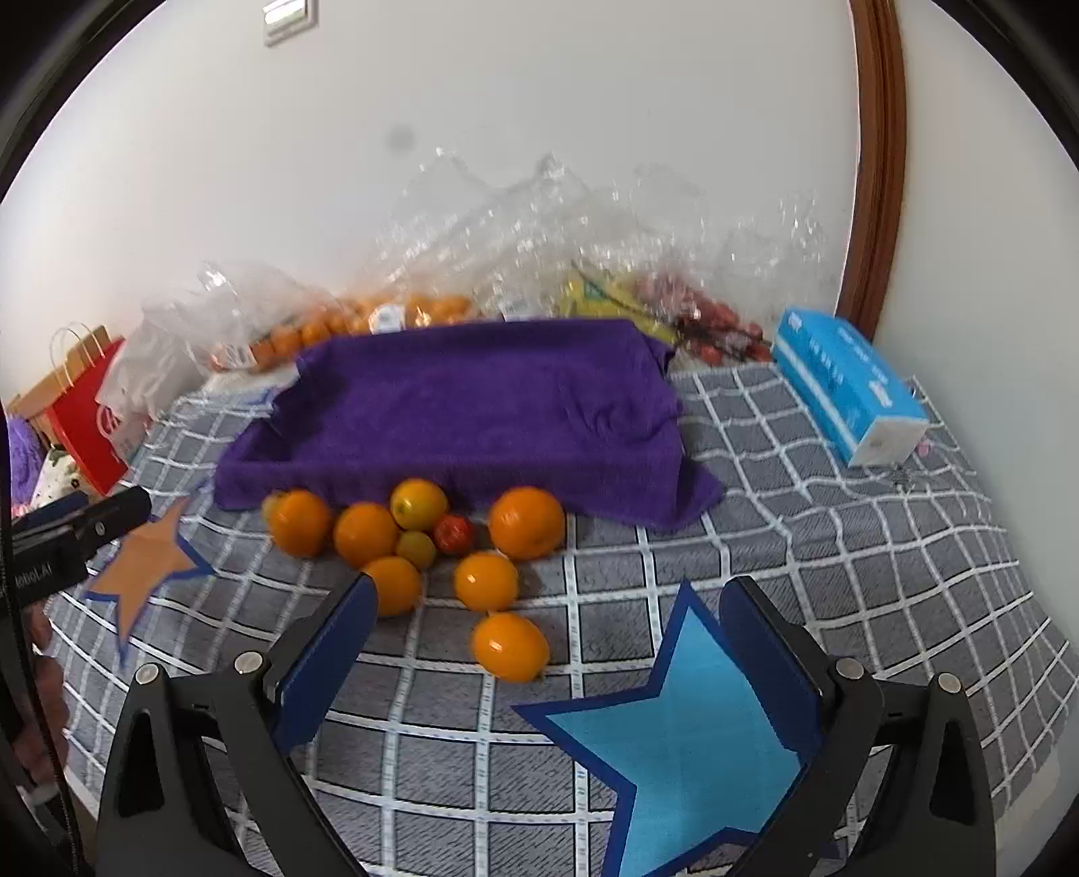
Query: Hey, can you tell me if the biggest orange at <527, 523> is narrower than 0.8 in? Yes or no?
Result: no
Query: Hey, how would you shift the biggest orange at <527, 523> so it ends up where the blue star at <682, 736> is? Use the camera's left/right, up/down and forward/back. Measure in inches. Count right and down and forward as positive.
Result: [2.8, 3.6, -2.6]
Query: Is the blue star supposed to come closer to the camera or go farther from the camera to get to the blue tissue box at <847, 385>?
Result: farther
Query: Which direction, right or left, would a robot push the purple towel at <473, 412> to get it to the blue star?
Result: right
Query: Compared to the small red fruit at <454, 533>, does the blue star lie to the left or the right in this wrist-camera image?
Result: right
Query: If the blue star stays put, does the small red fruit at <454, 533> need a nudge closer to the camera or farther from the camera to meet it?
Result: closer
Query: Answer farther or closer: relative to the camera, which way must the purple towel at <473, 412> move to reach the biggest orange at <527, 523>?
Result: closer
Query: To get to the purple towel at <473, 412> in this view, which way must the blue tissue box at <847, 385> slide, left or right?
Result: left
